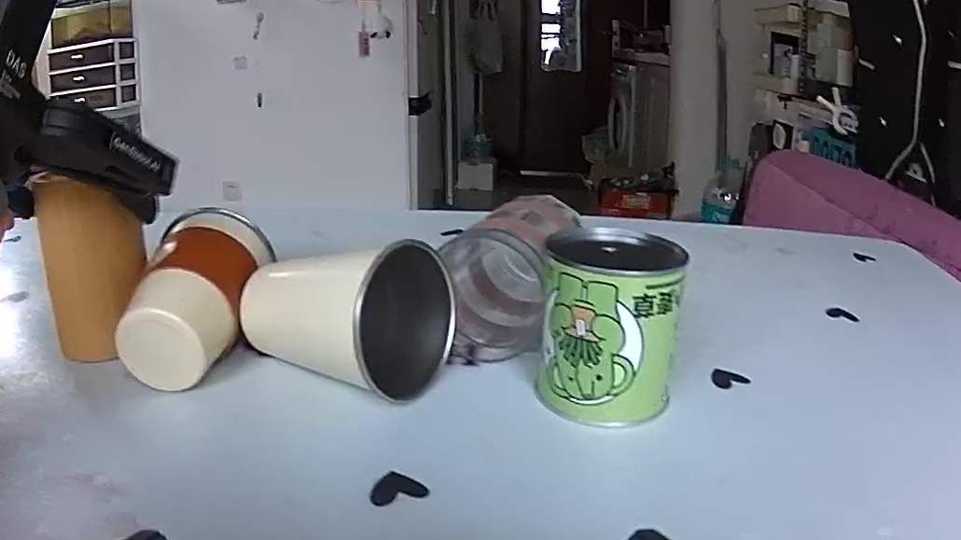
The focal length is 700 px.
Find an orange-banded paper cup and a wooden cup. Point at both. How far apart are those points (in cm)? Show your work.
Orange-banded paper cup: pixel (178, 325), depth ≈ 34.9 cm
Wooden cup: pixel (90, 236), depth ≈ 38.5 cm
Difference in the image plane ≈ 9.2 cm
Depth difference = 38.5 − 34.9 = 3.6 cm
Total distance = √(difference in the image plane² + depth difference²) = √(9.2² + 3.6²) = 9.9 cm
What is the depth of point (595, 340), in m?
0.318
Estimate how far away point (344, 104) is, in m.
2.492
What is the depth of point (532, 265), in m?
0.380
